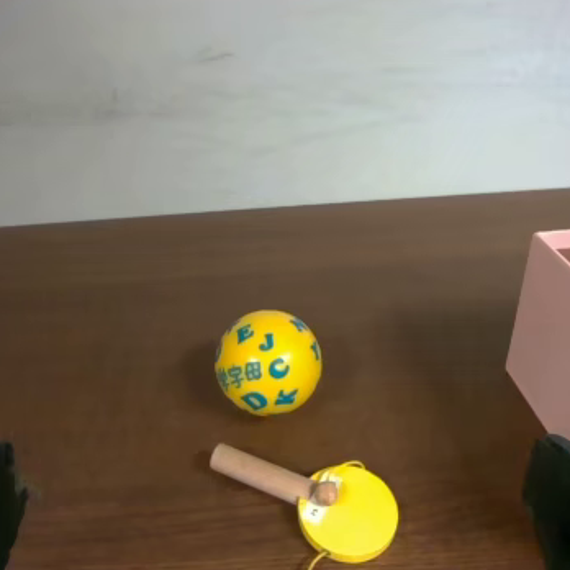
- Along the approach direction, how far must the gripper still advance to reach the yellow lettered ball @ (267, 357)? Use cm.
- 19.6 centimeters
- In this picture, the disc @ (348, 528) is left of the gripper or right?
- right
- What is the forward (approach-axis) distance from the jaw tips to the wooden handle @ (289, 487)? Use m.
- 0.128 meters
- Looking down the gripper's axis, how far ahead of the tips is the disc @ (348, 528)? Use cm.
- 10.6 centimeters
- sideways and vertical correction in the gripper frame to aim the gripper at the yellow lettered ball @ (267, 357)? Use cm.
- left 0.7 centimeters / down 11.2 centimeters
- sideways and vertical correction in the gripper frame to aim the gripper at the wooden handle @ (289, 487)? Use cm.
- right 0.6 centimeters / down 14.6 centimeters
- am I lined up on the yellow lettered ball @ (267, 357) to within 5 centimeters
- no
